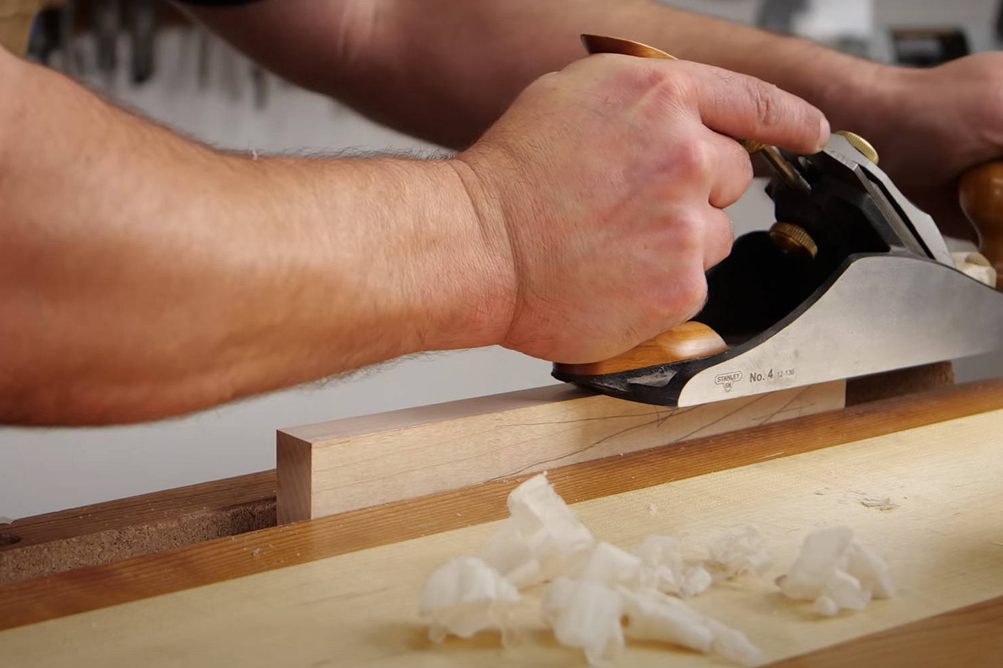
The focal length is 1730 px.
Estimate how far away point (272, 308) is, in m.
0.551
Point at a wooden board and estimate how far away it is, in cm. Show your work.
Position in the image: (498, 440)
Edge pixels: (281, 471), (843, 393)
Size in pixels = sqrt((843 - 281)^2 + (471 - 393)^2) = 567 px
Actual size ≈ 20.5 cm
Distance from the camera = focal length * actual size / size in pixels = 1730 * 20.5 / 567 = 62.5 cm
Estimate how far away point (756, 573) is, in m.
0.533
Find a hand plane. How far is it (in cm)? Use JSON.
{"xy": [845, 280], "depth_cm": 67.6}
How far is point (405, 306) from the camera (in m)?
0.587
